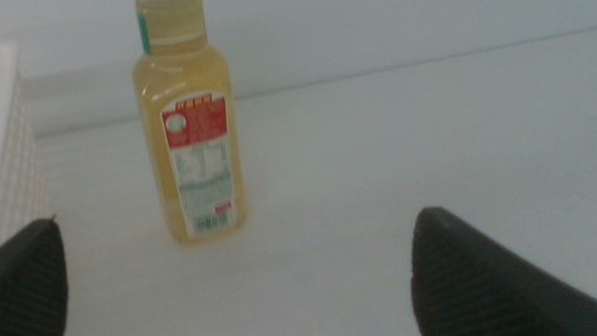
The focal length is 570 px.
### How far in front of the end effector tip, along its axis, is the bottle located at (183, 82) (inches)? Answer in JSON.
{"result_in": 9.4}

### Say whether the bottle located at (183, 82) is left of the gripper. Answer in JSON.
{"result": true}

